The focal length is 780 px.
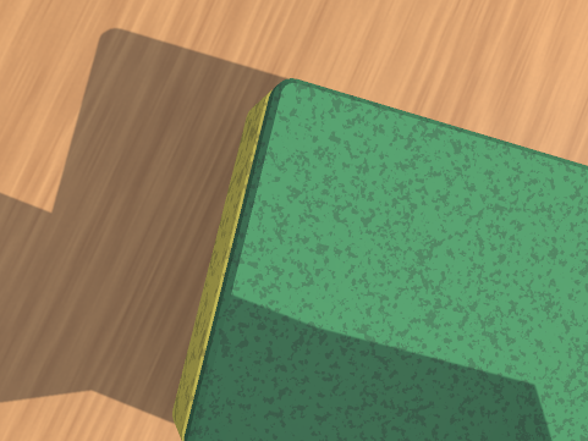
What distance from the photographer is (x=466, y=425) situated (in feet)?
0.436

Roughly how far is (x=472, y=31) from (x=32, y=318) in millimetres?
107

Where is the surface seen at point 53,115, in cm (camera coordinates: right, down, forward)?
(-4.5, -2.0, 14.5)

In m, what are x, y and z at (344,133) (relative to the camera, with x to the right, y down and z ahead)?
(0.008, -0.014, 0.129)

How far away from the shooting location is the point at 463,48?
0.166 metres

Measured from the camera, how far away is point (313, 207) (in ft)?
0.419

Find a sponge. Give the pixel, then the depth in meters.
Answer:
[461, 314], 0.133 meters

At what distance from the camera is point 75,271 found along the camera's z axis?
0.145 metres

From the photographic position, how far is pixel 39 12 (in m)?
0.145

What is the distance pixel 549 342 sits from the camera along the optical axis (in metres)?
0.137

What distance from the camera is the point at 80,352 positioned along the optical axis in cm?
14.5

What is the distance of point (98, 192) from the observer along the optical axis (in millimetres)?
147
